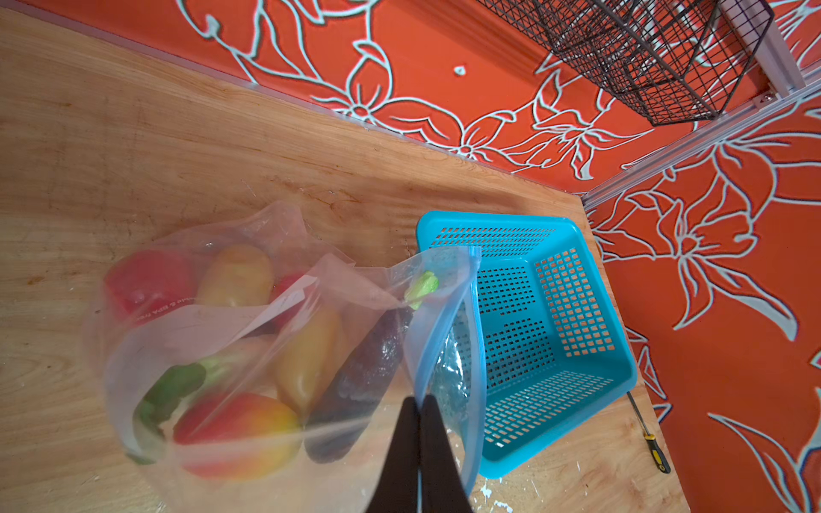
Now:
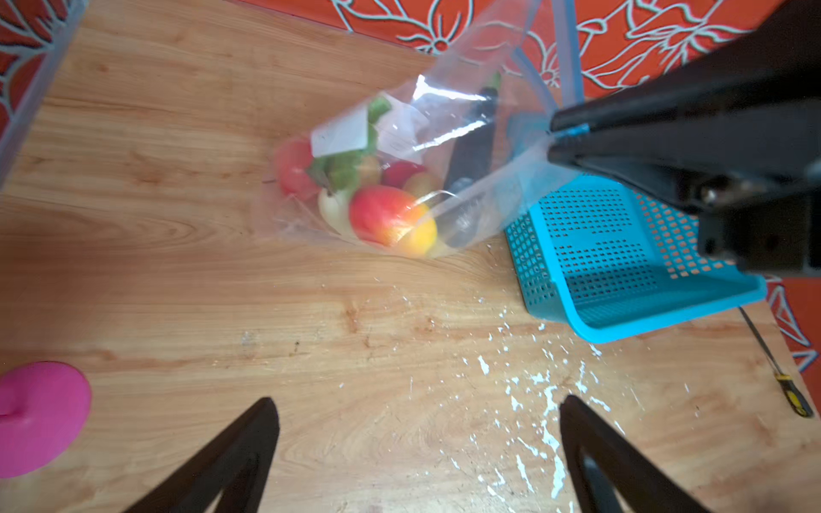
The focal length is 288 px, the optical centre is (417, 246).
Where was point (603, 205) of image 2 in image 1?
[511, 284]
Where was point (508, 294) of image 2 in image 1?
hidden
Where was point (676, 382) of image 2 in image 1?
[570, 462]
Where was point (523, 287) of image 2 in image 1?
hidden
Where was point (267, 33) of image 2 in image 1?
[134, 79]
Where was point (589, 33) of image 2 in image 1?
[502, 121]
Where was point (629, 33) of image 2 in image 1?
[534, 125]
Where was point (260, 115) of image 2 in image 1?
[108, 189]
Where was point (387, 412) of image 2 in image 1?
out of view
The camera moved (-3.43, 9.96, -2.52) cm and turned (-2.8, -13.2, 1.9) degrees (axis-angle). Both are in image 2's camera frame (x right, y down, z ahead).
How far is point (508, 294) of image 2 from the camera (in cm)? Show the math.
In image 1: hidden, so can't triangulate
Depth: about 39.3 cm
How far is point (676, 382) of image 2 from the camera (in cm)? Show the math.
In image 1: (570, 462)
Lens distortion: small, but non-square pixels can throw off triangulation
Depth: about 42.6 cm
